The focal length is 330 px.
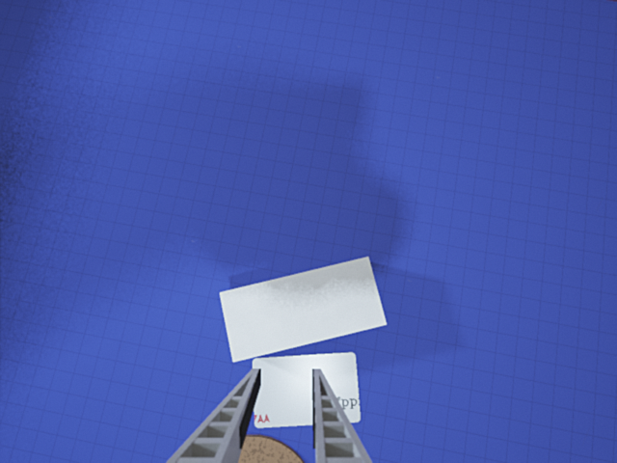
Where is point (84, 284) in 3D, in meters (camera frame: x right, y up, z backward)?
(-0.196, -0.046, -0.289)

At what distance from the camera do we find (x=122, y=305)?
11.23 inches

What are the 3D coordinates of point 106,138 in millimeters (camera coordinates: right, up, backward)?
(-189, 87, -308)

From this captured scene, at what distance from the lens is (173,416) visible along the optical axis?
0.890 feet

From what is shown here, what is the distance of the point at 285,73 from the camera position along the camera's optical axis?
0.314 meters

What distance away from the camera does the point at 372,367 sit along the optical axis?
27.4 centimetres

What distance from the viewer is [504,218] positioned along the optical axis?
290 mm

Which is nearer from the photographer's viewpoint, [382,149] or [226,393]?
[226,393]

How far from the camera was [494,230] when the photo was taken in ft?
0.946

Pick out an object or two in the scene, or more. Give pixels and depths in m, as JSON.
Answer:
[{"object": "block", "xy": [302, 309], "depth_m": 0.247}, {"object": "card", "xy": [295, 388], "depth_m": 0.272}]

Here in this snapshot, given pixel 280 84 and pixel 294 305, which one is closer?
pixel 294 305

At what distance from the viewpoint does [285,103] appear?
310 millimetres

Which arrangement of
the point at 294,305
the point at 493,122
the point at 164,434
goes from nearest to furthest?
the point at 294,305 → the point at 164,434 → the point at 493,122

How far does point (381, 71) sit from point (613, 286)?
276 mm

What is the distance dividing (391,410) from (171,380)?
184mm

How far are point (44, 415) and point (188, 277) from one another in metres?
0.161

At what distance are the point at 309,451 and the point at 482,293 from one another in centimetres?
19.3

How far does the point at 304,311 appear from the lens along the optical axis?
0.246 m
